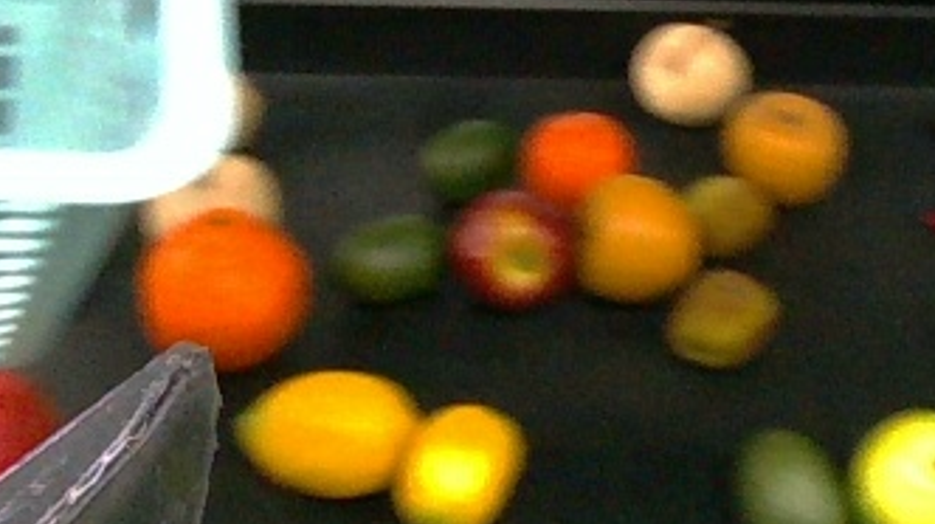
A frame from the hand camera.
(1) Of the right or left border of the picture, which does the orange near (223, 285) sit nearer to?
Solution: left
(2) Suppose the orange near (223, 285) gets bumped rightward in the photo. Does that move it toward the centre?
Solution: yes
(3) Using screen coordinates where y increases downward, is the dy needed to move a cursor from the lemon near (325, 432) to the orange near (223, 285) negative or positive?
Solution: negative
